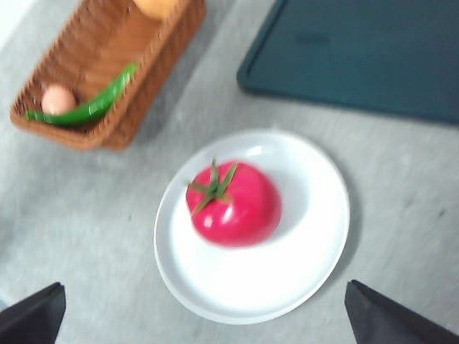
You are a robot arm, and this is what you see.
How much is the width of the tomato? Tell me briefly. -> roughly 7.9 centimeters
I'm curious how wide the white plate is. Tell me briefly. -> 18.6 centimeters, roughly.
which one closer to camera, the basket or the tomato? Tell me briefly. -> That would be the tomato.
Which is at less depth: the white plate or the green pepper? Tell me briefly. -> Looks like the white plate.
